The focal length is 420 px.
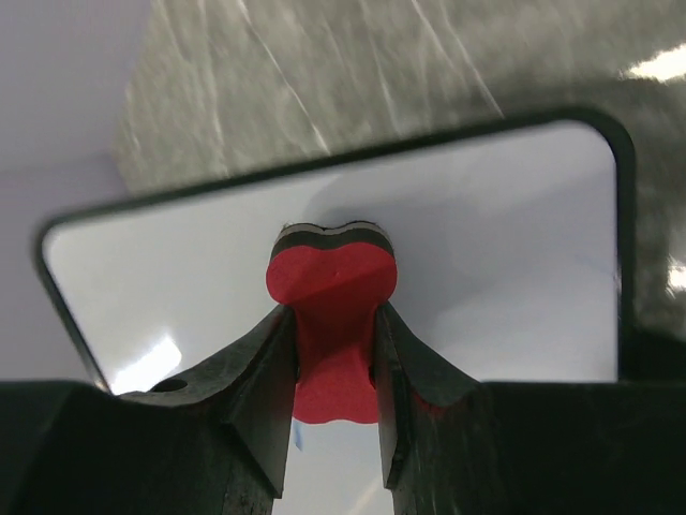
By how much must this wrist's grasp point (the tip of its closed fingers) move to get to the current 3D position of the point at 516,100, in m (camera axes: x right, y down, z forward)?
(0.069, -0.079, 0.014)

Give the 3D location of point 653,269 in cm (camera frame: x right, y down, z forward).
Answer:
(10.8, 0.5, 15.0)

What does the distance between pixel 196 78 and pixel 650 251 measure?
0.334 meters

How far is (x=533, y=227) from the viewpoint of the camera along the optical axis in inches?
5.31

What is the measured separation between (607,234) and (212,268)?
13.2 centimetres

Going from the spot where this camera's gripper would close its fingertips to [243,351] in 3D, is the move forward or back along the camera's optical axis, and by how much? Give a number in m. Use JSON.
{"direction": "back", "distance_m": 0.055}

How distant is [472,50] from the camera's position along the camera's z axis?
169 mm

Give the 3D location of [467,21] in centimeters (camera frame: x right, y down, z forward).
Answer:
(4.6, -9.2, 16.5)

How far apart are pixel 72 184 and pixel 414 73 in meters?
0.600

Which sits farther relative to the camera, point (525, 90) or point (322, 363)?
point (525, 90)

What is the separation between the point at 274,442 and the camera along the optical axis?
0.095 m

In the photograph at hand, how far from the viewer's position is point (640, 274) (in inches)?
6.04

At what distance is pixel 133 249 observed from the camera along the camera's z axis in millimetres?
158

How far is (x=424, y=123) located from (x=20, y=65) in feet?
1.220

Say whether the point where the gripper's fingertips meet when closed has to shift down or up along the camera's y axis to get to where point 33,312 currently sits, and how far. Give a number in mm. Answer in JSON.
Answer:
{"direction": "down", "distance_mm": 58}

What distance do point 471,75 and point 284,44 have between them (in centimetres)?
12.7

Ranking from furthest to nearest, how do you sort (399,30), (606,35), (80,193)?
(80,193) → (399,30) → (606,35)

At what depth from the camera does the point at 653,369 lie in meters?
0.160

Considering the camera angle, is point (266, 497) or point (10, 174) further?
point (10, 174)

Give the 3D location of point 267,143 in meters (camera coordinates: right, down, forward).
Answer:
(-0.060, -0.080, 0.301)

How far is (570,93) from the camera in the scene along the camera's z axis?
0.149m

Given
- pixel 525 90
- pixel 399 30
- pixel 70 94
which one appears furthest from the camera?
pixel 70 94

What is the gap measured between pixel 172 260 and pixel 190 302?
0.017m

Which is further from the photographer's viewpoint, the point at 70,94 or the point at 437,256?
the point at 70,94

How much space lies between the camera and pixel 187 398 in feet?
0.213

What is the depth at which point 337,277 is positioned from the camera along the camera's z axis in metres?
0.124

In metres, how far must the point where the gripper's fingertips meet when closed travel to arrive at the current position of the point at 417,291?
0.029
